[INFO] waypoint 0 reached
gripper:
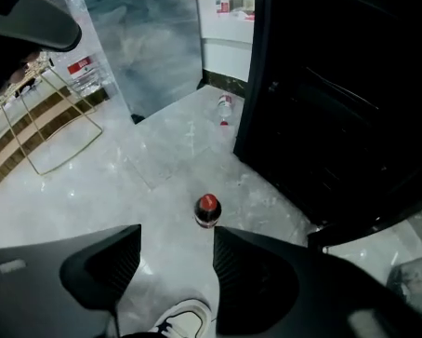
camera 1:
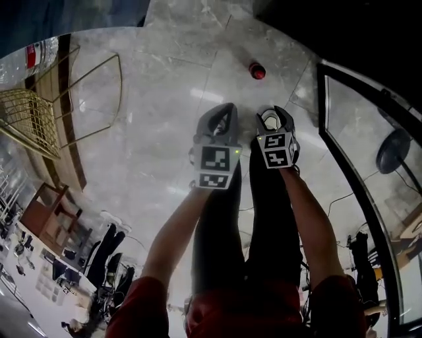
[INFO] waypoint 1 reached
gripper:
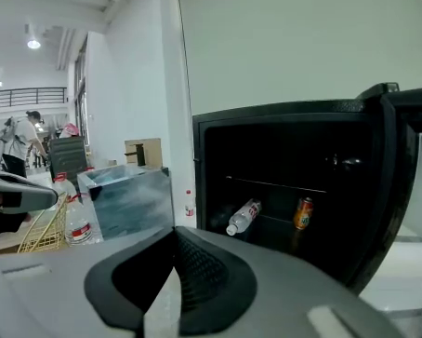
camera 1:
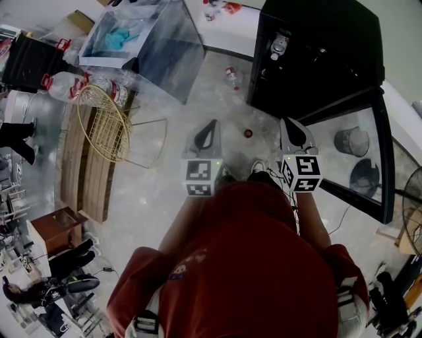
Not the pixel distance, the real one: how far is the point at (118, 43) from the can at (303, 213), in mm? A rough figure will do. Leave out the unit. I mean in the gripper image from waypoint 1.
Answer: 2025
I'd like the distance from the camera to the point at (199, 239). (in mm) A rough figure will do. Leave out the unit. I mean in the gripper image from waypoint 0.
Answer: 384
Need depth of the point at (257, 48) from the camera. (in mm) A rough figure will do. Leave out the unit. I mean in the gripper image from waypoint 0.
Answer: 229
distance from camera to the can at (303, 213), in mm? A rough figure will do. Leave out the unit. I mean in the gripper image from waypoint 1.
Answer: 474
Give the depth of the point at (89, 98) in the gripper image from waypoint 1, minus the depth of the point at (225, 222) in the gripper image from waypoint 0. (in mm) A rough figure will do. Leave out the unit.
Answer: 1251
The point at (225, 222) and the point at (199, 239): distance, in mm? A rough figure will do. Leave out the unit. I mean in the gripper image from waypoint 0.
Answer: 92
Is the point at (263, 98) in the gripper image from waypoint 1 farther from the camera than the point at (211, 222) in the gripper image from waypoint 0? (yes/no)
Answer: Yes.
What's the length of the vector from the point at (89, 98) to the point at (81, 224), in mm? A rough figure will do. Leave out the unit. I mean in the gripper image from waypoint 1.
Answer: 2148
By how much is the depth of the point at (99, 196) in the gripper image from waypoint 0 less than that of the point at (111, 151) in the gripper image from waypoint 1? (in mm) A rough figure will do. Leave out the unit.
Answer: 1023
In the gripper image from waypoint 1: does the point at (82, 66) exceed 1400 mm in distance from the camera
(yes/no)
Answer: Yes.
